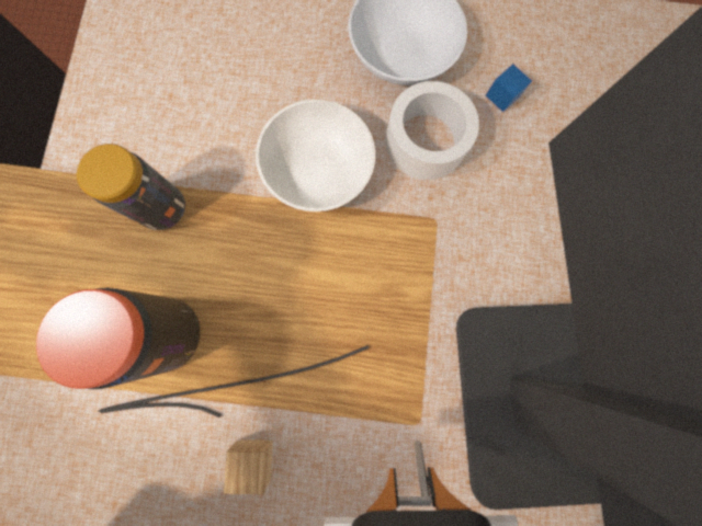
viewer distance to the bowl at (x=315, y=155) - 46.8cm.
the jar at (x=129, y=186) z distance from camera - 34.5cm.
distance camera to the spot at (x=56, y=126) - 47.1cm.
less depth (the spot at (x=592, y=126) vs the spot at (x=472, y=106)) - The spot at (x=592, y=126).
the bowl at (x=315, y=155) to the jar at (x=129, y=186) straight line - 21.5cm.
camera-to-spot at (x=666, y=283) distance - 24.4cm.
the spot at (x=108, y=218) depth (from camera) - 45.2cm.
extra depth of the spot at (x=212, y=88) over the spot at (x=624, y=338) - 20.4cm.
